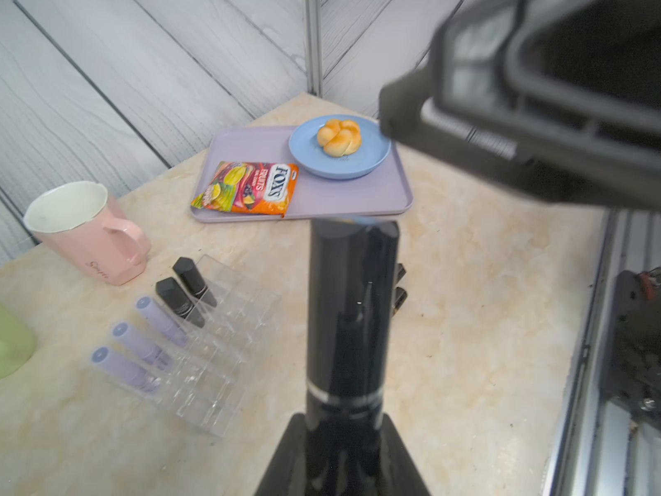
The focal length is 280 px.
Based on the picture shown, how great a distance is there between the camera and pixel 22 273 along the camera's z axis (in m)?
0.38

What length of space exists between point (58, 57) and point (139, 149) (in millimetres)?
143

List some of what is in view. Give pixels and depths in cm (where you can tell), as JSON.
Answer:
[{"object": "black lipstick", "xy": [353, 309]}, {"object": "golden knotted bun", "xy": [339, 136], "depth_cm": 52.6}, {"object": "small clear plastic organizer", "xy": [226, 386]}, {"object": "pink ceramic mug", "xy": [93, 240], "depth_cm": 30.9}, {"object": "colourful candy bag", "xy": [248, 186], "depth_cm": 44.7}, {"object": "flat lilac tray", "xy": [355, 202], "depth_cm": 47.1}]

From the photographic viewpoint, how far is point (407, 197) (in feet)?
1.58

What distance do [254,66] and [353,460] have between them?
74.8cm

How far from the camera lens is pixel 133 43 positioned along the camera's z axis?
1.537 feet

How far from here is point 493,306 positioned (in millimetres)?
363

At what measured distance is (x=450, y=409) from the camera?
0.937 ft

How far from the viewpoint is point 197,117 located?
585 mm

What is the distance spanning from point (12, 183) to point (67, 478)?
1.248 ft

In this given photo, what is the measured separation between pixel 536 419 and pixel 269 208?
409 mm

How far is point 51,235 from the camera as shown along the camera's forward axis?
0.929 ft

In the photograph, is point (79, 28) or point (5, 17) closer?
point (5, 17)

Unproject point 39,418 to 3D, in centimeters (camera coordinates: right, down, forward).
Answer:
(-29.6, 16.1, 27.4)

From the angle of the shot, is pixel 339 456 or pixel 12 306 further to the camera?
pixel 12 306

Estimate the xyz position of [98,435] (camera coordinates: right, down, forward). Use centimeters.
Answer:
(-22.9, 17.3, 26.5)

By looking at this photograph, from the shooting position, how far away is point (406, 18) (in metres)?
0.59

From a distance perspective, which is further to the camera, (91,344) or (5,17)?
(5,17)
